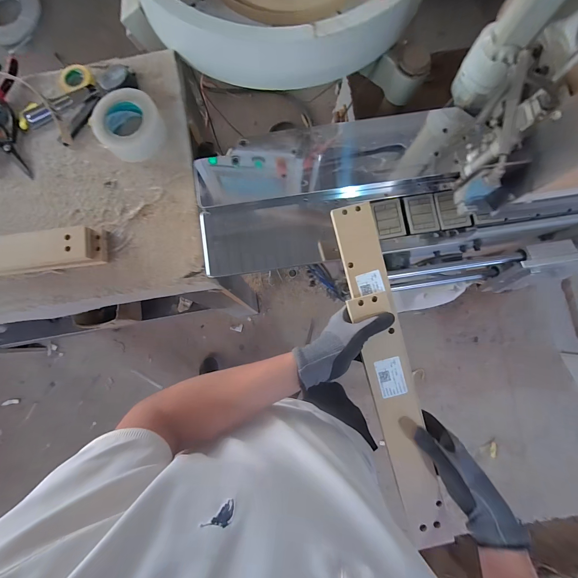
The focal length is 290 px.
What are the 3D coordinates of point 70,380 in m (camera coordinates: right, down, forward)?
(-1.078, 0.451, 1.402)

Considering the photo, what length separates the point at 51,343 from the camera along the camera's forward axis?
1381mm

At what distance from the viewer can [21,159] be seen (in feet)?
1.948

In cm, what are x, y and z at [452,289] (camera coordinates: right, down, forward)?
(51.8, 0.0, 92.6)

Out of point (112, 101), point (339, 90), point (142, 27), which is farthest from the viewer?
point (339, 90)

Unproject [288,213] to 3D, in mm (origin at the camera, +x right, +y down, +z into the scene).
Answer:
(-1, -155, 593)

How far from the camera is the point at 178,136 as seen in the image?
1.928 feet

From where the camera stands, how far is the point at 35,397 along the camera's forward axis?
1397 mm

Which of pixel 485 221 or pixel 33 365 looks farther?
pixel 33 365

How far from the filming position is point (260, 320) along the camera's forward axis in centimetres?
148.3

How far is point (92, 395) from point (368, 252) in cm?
156.4

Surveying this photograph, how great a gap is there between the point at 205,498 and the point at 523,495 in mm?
1799

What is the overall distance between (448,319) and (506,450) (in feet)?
2.205

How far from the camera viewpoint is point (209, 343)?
144.9 centimetres

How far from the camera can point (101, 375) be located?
141.5 centimetres

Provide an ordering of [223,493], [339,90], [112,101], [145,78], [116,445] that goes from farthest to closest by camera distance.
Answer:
[339,90] → [145,78] → [112,101] → [116,445] → [223,493]

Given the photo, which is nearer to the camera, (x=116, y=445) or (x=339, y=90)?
(x=116, y=445)

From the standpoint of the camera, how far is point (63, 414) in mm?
1391

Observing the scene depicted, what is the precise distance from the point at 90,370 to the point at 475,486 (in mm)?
1622

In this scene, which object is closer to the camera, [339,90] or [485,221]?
[485,221]

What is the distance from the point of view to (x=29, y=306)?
576 mm

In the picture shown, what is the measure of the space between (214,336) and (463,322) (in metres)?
1.257

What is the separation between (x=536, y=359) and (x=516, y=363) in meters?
0.084
